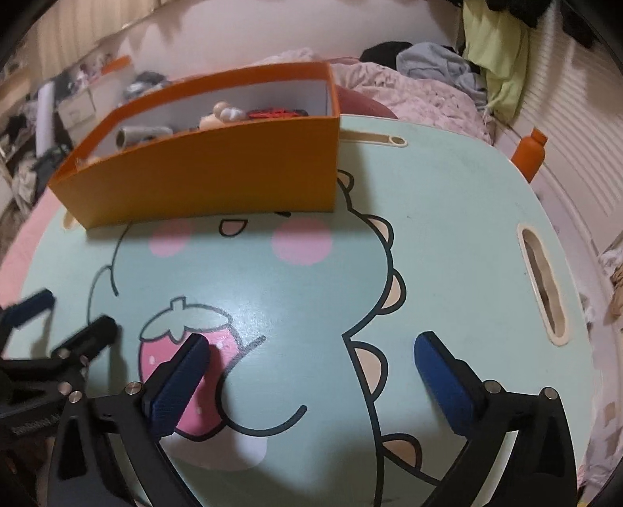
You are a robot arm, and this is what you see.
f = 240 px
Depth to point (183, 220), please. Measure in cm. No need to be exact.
Around 16 centimetres.
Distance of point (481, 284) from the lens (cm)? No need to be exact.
Close to 12 centimetres.
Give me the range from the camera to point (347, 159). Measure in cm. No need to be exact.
It's 19 centimetres away.
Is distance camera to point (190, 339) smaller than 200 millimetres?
yep
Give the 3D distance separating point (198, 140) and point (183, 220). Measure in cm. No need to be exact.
I'd say 7 centimetres.
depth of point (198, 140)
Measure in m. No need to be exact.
Its depth is about 0.10 metres.
